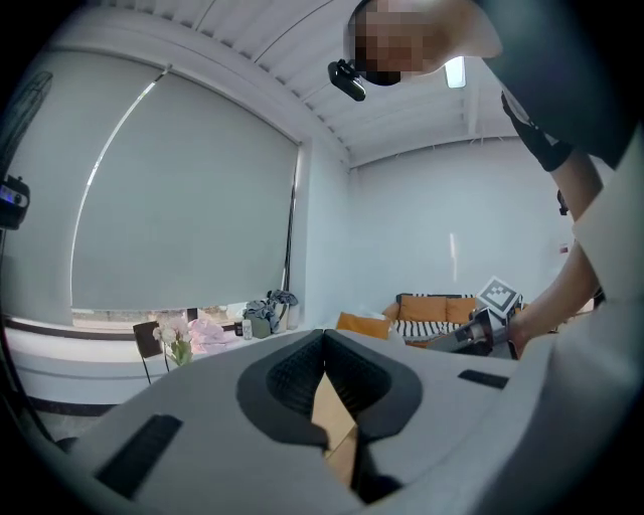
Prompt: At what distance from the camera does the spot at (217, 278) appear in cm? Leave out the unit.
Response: 101.9

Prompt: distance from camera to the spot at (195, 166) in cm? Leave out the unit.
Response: 83.3

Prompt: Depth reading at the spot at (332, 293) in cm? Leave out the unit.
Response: 179.0

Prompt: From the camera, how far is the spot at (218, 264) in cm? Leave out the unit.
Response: 102.8

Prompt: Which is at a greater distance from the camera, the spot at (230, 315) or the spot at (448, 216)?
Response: spot at (448, 216)

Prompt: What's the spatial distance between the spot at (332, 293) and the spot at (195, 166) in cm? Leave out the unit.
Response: 181.0

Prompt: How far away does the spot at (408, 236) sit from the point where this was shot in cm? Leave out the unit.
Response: 181.7

